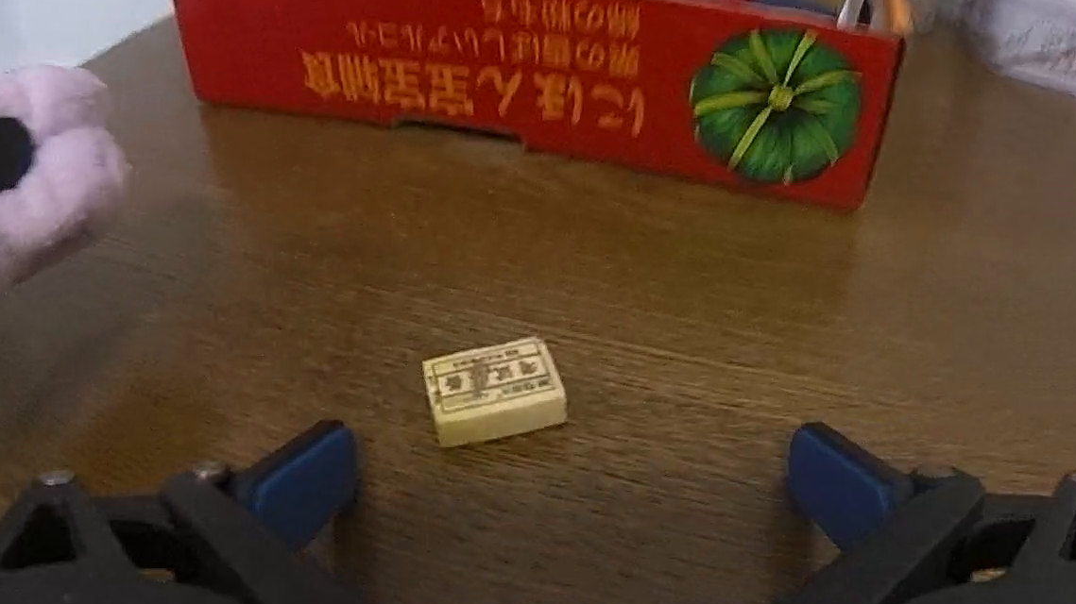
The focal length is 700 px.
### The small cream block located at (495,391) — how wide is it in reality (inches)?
~1.2 in.

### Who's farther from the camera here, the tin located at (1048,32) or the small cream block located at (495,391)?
The tin.

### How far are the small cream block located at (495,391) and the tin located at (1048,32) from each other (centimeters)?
~40.9 cm.

